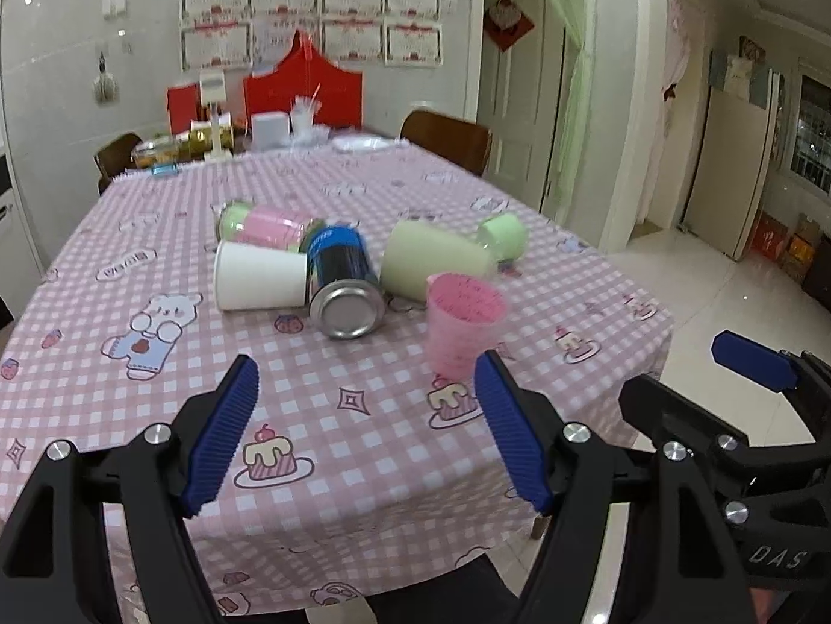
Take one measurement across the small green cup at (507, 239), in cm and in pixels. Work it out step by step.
Physical span ≈ 6.4 cm
Opposite edges: (487, 218), (522, 255)
Span in the image = √((522 - 487)² + (255 - 218)²) = 51 px
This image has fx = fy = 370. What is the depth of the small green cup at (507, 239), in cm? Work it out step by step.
Depth = focal length · physical span / span in the image = 370 · 6.4 / 51 = 46.4 cm
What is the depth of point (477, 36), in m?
1.473
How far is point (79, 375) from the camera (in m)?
0.261
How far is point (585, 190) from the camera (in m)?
2.100
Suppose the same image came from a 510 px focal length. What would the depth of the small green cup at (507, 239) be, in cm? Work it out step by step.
Depth = focal length · physical span / span in the image = 510 · 6.4 / 51 = 64.0 cm
